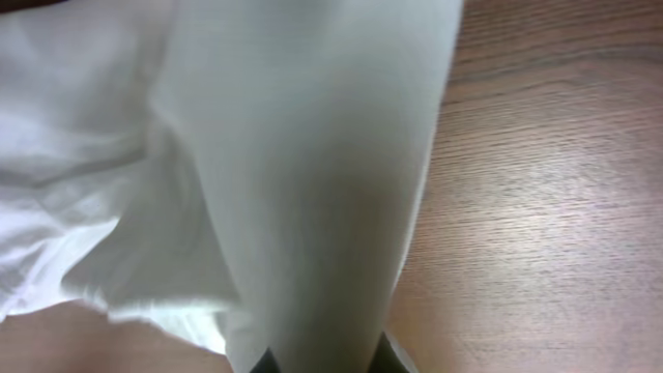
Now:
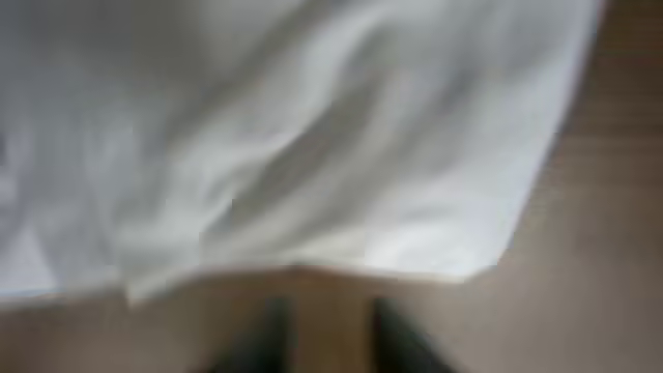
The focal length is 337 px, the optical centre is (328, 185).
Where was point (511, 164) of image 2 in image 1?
[405, 130]
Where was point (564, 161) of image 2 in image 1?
[453, 119]
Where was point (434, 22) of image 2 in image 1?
[293, 26]
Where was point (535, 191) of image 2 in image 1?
[438, 151]
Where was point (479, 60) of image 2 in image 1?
[341, 48]
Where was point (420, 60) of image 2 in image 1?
[293, 59]
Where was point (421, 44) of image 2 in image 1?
[289, 45]
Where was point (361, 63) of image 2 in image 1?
[248, 72]
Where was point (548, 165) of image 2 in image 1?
[440, 125]
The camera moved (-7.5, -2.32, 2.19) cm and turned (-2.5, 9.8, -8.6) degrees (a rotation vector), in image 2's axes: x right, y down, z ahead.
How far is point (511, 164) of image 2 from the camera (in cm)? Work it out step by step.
Match in image 1: (405, 130)
Lens distortion: small
With the camera's turn undone = (405, 130) rotated by (2.5, -9.8, 8.6) degrees = (355, 124)
Shift in x = 355 − 511 = -156 px
Pixels from centre = 355 − 328 = 27 px
Depth = (focal length × move right − pixels from centre × move ahead) / shift = (337 × (-7.5) − 27 × 2.19) / (-156) = (-2527.5 − 59.13) / (-156) = -2586.63 / (-156) = 16.6 cm
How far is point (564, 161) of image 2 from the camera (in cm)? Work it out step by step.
Match in image 1: (453, 119)
Lens distortion: small
With the camera's turn undone = (453, 119) rotated by (2.5, -9.8, 8.6) degrees = (401, 122)
Shift in x = 401 − 564 = -163 px
Pixels from centre = 401 − 328 = 73 px
Depth = (focal length × move right − pixels from centre × move ahead) / shift = (337 × (-7.5) − 73 × 2.19) / (-163) = (-2527.5 − 159.87) / (-163) = -2687.37 / (-163) = 16.5 cm
